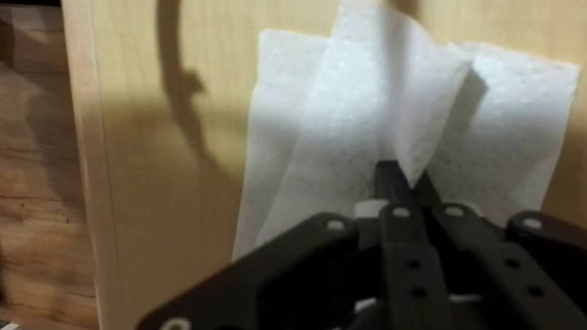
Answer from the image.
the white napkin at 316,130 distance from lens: 180mm
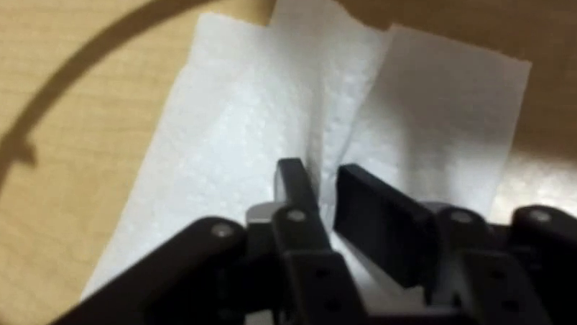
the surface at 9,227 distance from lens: 207mm
